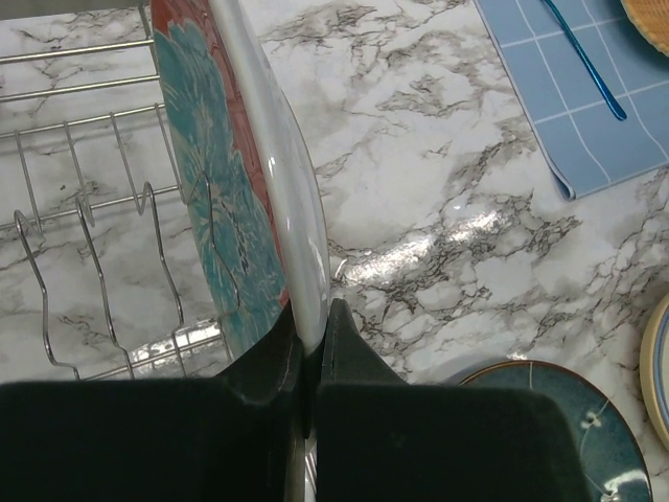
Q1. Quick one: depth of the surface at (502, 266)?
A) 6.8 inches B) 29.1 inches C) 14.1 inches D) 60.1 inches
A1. C) 14.1 inches

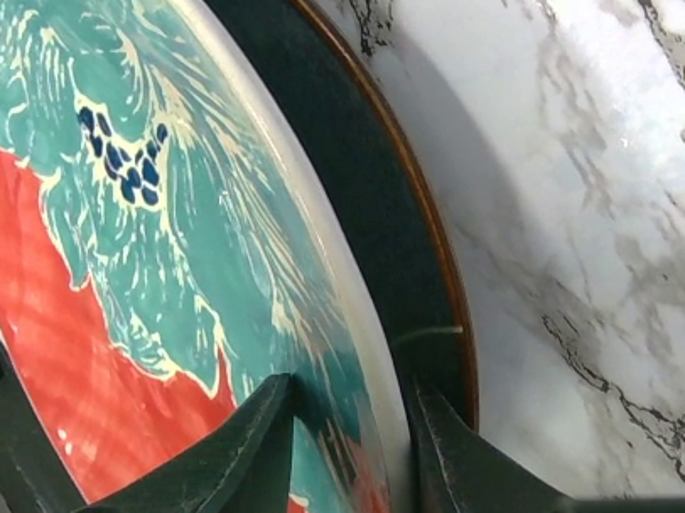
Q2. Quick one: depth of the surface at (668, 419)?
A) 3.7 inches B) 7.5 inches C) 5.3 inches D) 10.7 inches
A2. C) 5.3 inches

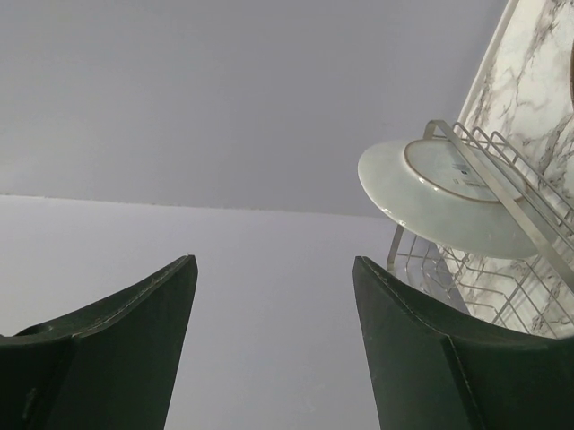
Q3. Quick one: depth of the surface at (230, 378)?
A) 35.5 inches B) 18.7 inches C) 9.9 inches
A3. B) 18.7 inches

